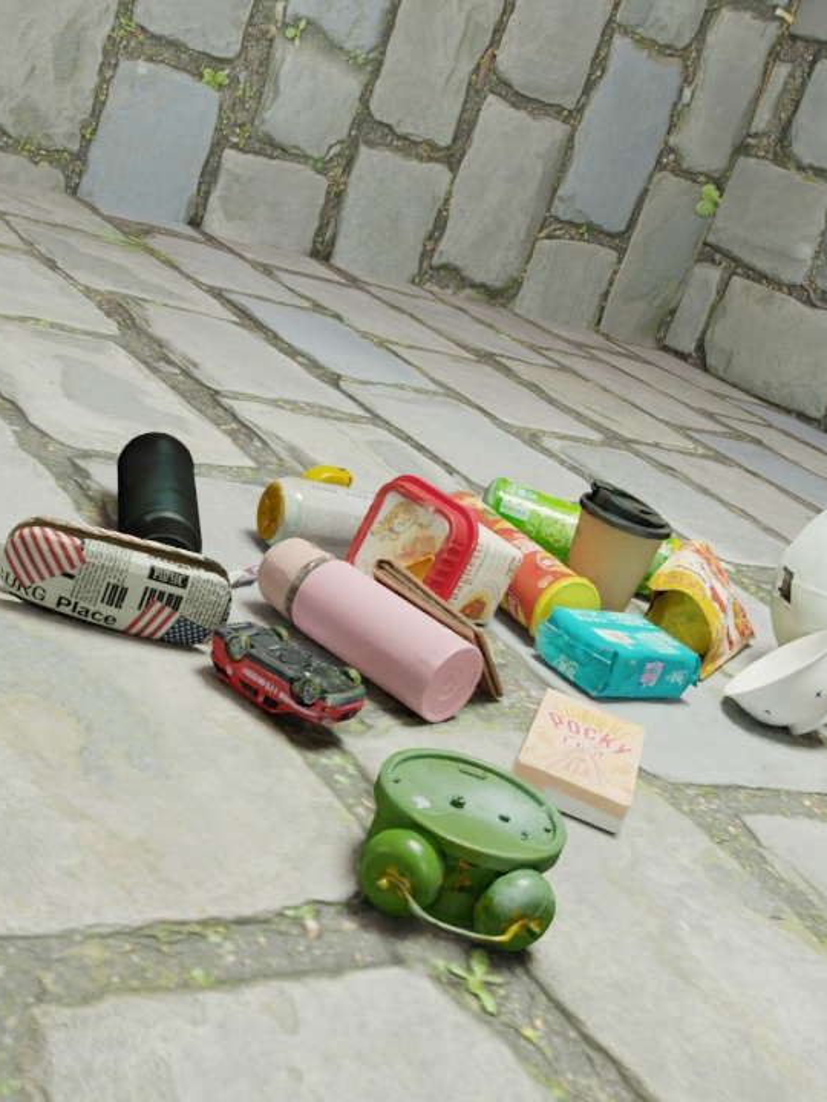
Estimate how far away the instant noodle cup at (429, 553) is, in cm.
123.9
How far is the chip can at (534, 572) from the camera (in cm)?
134.5
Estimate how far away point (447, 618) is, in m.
1.10
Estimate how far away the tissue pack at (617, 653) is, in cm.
124.7
